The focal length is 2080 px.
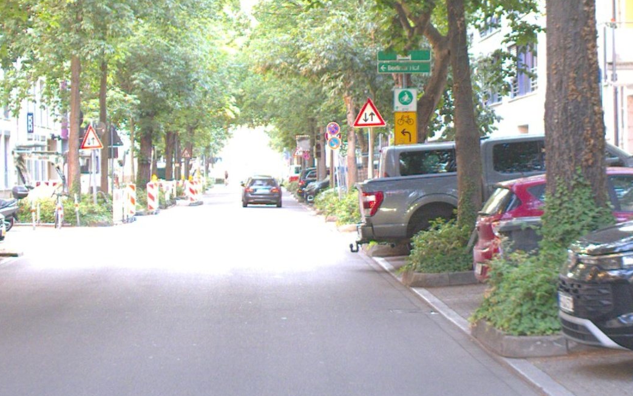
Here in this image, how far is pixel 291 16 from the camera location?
63.5 m

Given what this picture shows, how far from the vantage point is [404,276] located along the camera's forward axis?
1201 inches

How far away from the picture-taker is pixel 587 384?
1505cm

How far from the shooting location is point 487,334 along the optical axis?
20.0 meters

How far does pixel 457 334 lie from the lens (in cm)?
1998

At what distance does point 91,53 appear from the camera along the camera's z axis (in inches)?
2382

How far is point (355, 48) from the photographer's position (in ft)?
167

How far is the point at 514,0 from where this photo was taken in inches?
1245

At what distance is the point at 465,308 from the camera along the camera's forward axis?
23916mm
